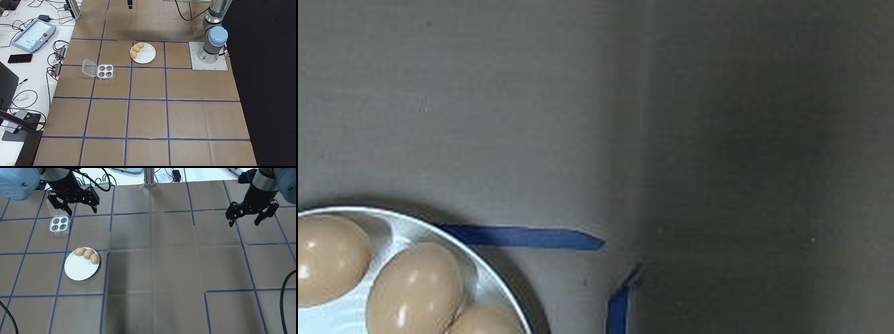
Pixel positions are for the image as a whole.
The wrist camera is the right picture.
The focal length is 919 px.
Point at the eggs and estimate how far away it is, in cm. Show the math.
Position in the image: (414, 299)
Opposite edges: (383, 268), (446, 331)
Size in the image = √((446 - 383)² + (331 - 268)²) = 89 px
True size ≈ 4.2 cm
Depth = focal length × true size / size in the image = 919 × 4.2 / 89 = 43.4 cm
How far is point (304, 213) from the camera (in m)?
0.43
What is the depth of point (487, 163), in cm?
44.7
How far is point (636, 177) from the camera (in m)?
0.45
